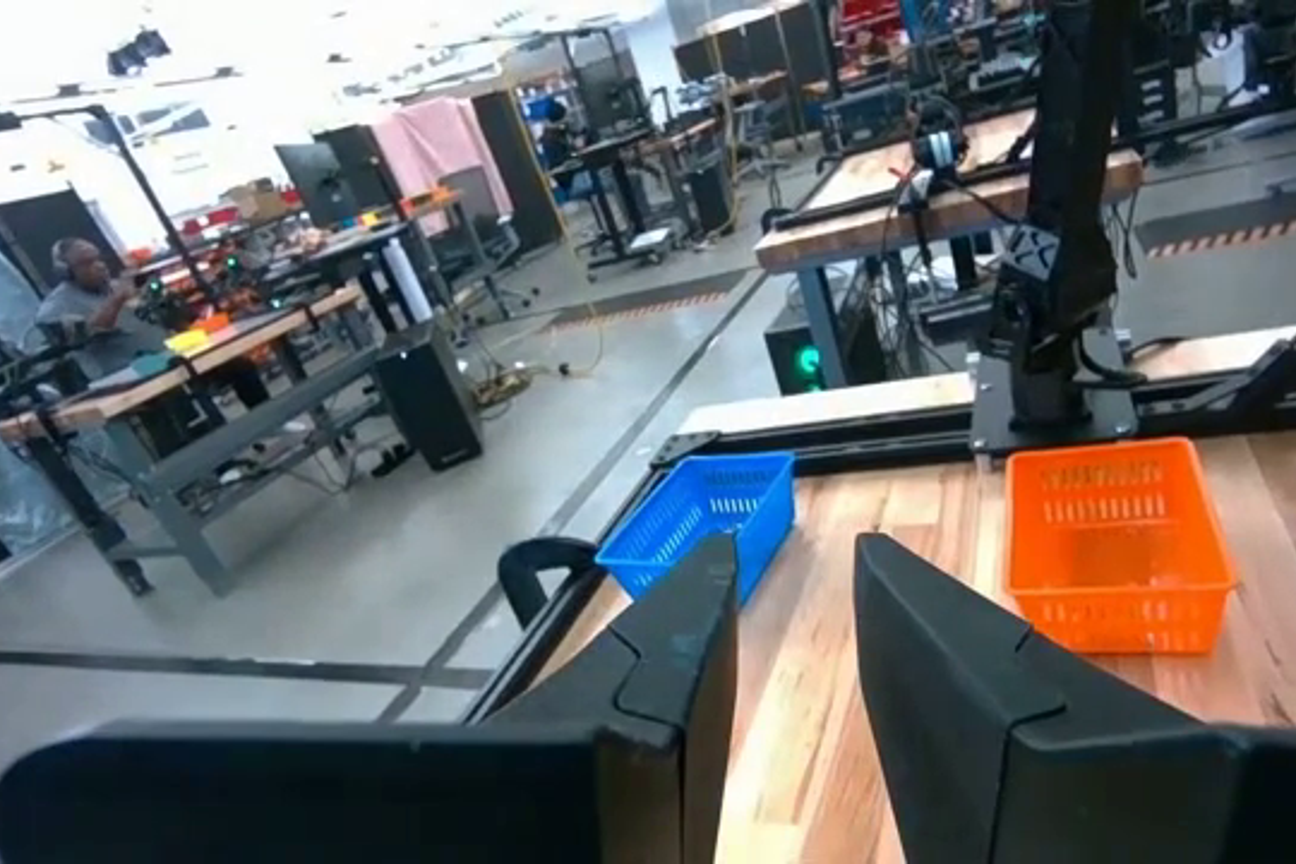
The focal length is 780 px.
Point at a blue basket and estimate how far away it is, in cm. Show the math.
Location: (723, 493)
Opposite edges: (618, 528), (788, 528)
Span in the image = 788 - 618 = 170 px
Actual span: about 13.7 cm
Distance from the camera = focal length * actual span / span in the image = 780 * 13.7 / 170 = 62.9 cm
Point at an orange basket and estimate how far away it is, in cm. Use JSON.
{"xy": [1119, 567], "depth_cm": 49.7}
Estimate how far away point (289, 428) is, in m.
3.90
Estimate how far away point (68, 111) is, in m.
3.42
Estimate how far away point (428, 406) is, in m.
3.50
